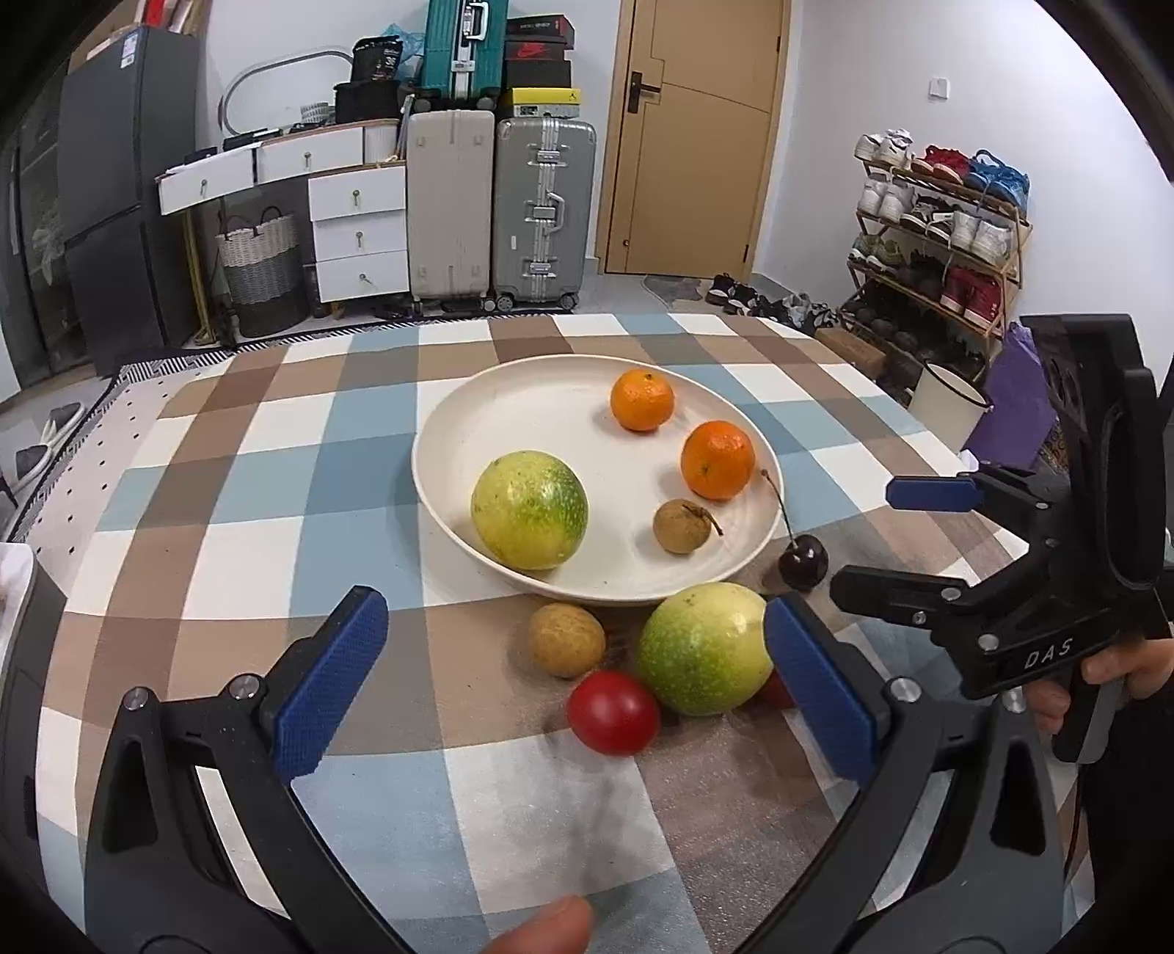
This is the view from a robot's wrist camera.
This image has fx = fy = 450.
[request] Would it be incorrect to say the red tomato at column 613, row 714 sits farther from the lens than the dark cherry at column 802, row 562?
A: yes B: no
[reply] A: yes
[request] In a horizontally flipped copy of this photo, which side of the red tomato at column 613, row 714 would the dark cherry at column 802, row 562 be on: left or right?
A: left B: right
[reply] A: left
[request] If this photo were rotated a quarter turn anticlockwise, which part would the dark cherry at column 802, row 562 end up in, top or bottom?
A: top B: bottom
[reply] A: top
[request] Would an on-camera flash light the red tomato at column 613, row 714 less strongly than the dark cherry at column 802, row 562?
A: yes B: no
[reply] B: no
